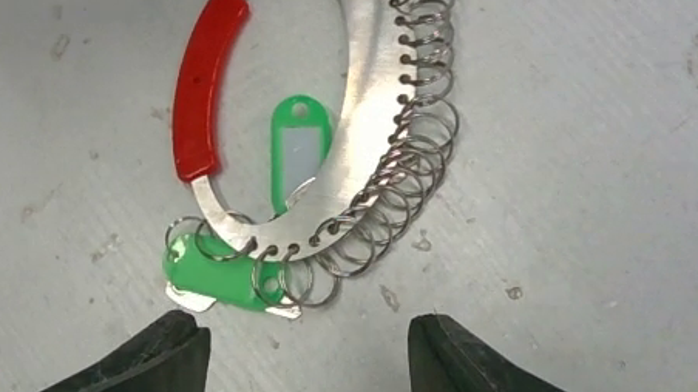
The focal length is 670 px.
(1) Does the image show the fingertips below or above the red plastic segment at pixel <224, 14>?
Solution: below
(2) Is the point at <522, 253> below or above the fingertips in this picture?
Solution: above
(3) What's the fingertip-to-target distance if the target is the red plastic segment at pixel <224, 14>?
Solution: approximately 16.8 cm
